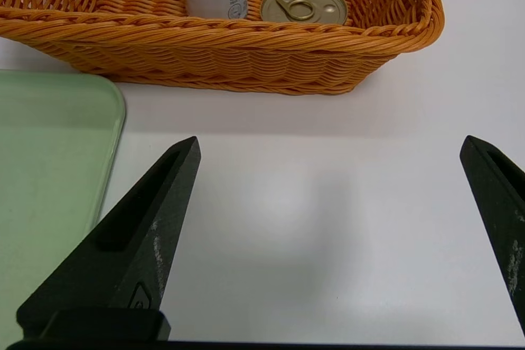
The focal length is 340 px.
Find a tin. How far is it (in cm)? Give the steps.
Location: (302, 2)
Edges: (262, 0), (345, 4)
Size in pixels = √((345 - 262)² + (4 - 0)²) = 83 px
Physical size ≈ 6.5 cm
Distance = focal length × physical size / size in pixels = 340 × 6.5 / 83 = 26.6 cm
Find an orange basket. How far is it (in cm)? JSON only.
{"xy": [103, 18], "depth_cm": 18.8}
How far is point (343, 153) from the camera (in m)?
0.27
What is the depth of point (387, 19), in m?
0.26
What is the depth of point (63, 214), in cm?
22.4
